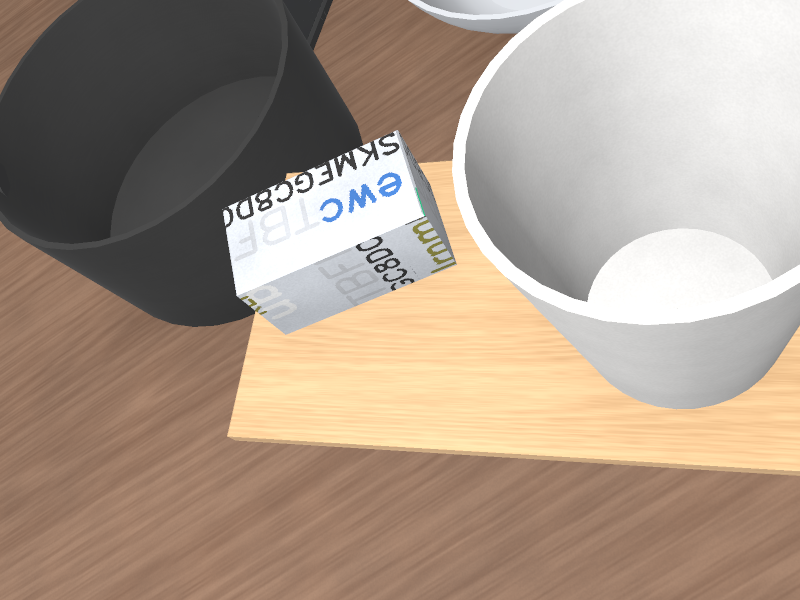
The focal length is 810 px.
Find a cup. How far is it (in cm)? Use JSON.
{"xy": [646, 186], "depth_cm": 25.1}
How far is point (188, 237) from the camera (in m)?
0.352
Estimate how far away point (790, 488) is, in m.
0.301
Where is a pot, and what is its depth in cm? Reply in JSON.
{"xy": [156, 137], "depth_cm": 49.8}
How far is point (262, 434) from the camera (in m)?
0.295
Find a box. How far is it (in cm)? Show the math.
Pixel: (337, 235)
Opposite edges: (305, 171), (359, 304)
Apparent size = √((359 − 305)² + (304 − 171)²) = 144 px
Actual size ≈ 5.2 cm
Depth = focal length × actual size / apparent size = 810 × 5.2 / 144 = 29.2 cm
